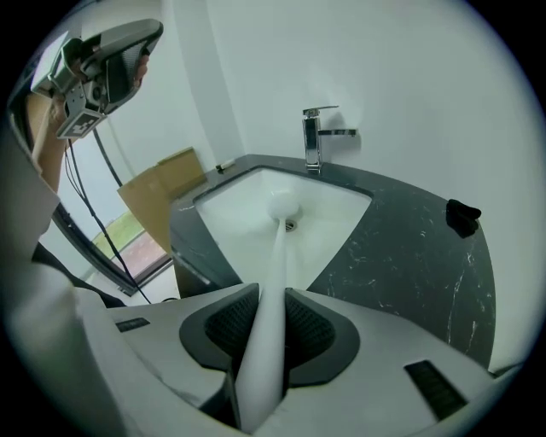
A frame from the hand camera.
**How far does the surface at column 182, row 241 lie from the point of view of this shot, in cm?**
25.3 cm

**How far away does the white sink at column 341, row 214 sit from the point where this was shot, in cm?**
33.0 cm

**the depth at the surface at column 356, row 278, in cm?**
12.8 cm

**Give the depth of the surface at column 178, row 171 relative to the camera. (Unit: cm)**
84.8 cm

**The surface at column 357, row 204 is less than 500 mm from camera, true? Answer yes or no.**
yes

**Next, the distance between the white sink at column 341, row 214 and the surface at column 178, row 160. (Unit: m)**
1.124 m

